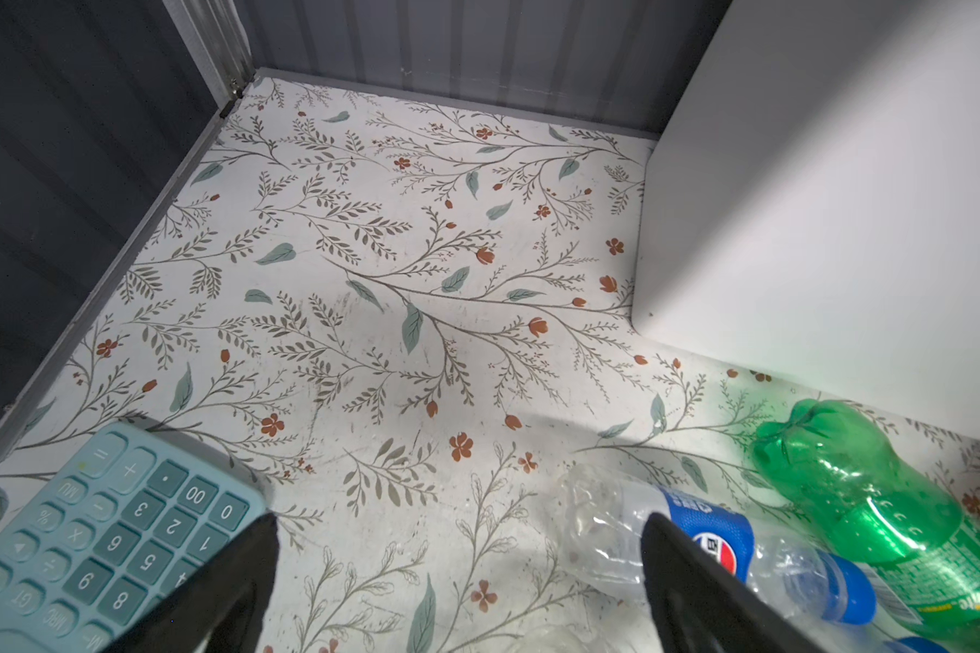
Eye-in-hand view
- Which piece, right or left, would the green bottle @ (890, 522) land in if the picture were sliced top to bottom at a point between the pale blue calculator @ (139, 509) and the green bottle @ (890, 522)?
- right
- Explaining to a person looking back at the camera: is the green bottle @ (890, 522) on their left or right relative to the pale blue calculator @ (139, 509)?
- left
